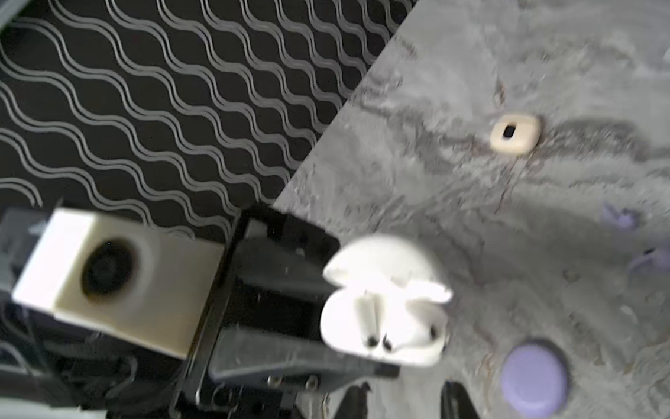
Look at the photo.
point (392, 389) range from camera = 0.381 meters
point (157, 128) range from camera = 0.626 meters
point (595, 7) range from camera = 0.422 meters
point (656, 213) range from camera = 0.285 meters
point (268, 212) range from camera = 0.227 meters
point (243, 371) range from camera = 0.178 meters
